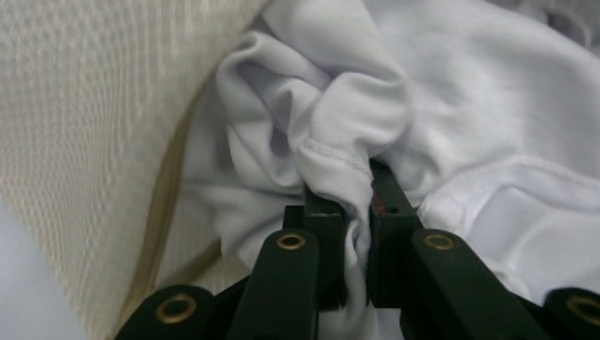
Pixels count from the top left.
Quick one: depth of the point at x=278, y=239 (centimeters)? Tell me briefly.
Looking through the camera, the point at x=278, y=239 is about 7.2 centimeters away.
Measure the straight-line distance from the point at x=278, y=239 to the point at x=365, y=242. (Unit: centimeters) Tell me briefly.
The distance of the point at x=278, y=239 from the point at x=365, y=242 is about 2.3 centimeters.
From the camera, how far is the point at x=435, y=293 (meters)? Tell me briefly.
The range from the camera to the point at x=435, y=293 is 0.057 meters.
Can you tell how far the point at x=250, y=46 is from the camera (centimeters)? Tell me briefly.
The distance from the camera to the point at x=250, y=46 is 8.9 centimeters.
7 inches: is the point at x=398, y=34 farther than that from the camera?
no
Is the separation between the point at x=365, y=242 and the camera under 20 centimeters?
yes
